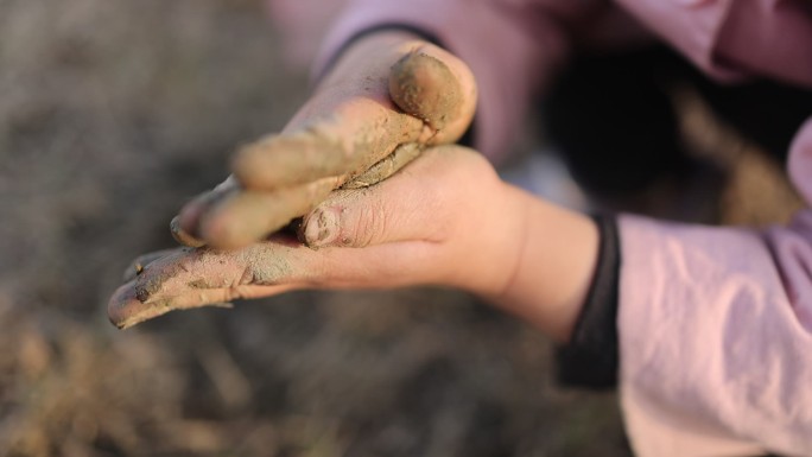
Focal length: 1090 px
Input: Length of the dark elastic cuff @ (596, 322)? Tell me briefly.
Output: The true length of the dark elastic cuff @ (596, 322), not its pixel size, is 56 mm.
